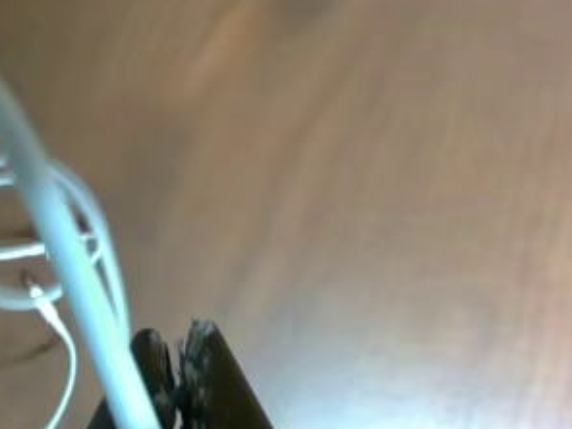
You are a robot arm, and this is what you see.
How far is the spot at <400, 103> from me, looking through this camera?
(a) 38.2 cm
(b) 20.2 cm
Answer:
a
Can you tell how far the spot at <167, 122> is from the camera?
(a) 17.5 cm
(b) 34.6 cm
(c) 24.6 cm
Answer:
b
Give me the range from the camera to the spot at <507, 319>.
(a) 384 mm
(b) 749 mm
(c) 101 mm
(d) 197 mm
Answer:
a
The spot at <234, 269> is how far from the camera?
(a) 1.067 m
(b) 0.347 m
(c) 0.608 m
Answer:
b
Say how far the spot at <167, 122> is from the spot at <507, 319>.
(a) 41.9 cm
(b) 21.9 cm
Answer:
b
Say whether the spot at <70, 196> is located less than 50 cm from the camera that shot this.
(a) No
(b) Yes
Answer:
b
